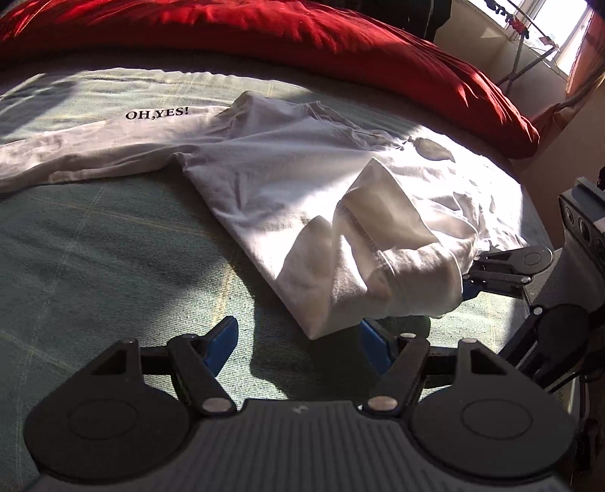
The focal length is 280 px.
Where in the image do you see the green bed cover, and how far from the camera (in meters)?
[94,257], 0.201 meters

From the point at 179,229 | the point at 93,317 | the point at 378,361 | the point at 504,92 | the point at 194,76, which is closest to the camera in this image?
the point at 378,361

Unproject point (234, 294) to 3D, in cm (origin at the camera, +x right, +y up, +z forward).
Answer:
(-5.3, -3.2, 22.5)

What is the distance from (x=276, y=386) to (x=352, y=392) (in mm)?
64

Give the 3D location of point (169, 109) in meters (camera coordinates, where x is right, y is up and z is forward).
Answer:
(-0.178, 0.201, 0.322)

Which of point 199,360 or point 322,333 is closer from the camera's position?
point 199,360

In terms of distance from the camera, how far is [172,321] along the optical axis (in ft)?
0.650

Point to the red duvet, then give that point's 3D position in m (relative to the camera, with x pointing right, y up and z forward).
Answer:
[264, 34], at (-0.069, 0.435, 0.427)

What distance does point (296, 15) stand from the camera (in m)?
0.456

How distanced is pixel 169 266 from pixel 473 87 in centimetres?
81.6

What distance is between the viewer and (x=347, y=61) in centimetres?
47.7

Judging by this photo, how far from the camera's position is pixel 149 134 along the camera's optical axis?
293mm

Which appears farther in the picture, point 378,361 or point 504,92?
point 504,92

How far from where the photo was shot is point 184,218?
24.8 cm

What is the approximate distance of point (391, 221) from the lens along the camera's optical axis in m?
0.218

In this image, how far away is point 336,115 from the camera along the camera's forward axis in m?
0.408

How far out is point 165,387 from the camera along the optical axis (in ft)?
0.552

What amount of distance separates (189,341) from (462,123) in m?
0.775

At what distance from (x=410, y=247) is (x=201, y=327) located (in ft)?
0.567

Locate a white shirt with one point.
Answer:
(302,181)
